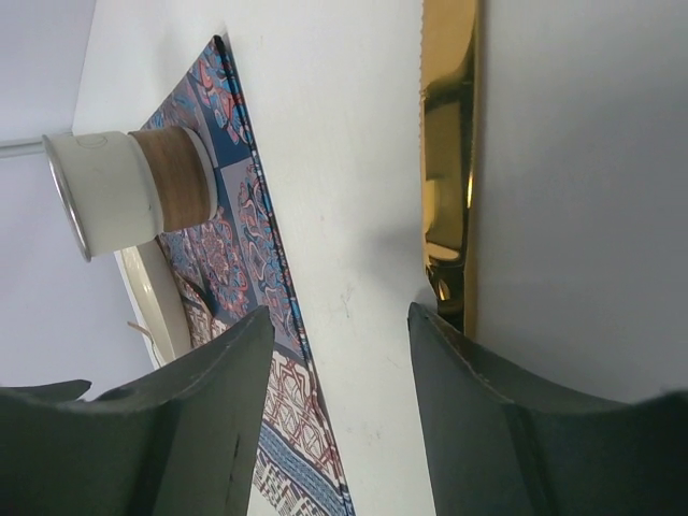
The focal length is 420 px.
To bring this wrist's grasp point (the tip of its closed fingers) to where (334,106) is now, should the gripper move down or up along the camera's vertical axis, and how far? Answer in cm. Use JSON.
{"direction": "up", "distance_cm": 7.5}

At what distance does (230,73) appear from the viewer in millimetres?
208

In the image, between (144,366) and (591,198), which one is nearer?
(591,198)

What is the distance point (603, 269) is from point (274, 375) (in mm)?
233

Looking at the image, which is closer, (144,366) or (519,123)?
(519,123)

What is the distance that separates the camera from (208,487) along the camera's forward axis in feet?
0.257

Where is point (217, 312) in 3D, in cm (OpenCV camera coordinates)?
(-11.4, 4.4, 37.3)

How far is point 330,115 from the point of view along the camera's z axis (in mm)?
158

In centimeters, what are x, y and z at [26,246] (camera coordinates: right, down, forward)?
(-68.0, -3.5, 88.6)

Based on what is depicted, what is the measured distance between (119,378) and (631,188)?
1.147 m

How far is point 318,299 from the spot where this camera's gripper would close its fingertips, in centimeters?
6.2

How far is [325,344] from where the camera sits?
22.1 cm

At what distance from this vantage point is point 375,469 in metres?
0.218

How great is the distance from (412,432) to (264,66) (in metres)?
0.172

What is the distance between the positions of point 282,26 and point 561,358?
0.511ft

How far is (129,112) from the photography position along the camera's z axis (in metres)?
0.409

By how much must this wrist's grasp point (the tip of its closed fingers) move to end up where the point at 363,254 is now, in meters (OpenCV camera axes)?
(0.009, -0.021, 0.019)

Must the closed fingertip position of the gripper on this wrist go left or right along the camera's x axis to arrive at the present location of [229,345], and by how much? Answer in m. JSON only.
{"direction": "left", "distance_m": 0.027}

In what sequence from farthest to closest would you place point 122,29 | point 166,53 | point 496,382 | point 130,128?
point 130,128, point 122,29, point 166,53, point 496,382

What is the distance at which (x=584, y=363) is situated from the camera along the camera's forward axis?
0.347 ft

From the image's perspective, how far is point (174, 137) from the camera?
264 millimetres

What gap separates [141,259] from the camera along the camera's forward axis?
0.435m

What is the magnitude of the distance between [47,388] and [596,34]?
478mm

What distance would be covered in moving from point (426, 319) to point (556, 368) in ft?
0.122

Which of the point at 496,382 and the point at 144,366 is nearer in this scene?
the point at 496,382

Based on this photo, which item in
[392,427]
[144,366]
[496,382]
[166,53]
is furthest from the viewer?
[144,366]

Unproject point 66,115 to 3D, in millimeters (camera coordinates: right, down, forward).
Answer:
(-495, -262, 737)
